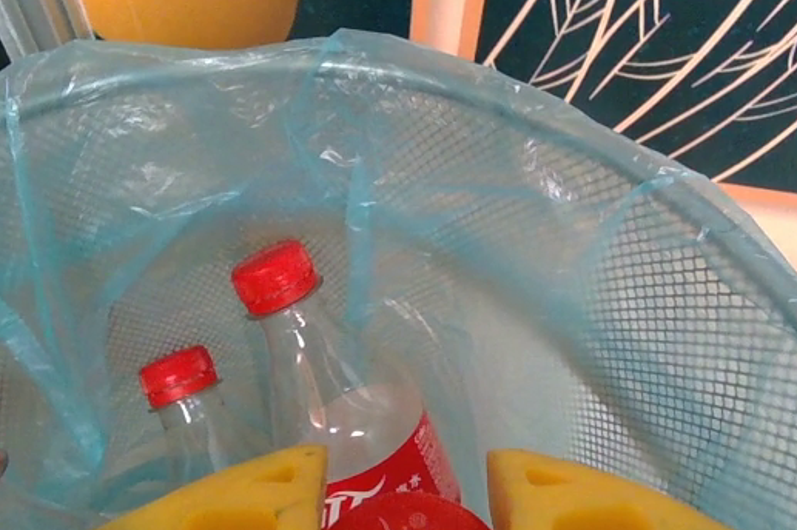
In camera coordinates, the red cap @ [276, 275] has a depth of 20 cm.
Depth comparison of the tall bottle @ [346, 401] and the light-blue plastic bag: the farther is the tall bottle.
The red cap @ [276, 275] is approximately 3 cm in width.
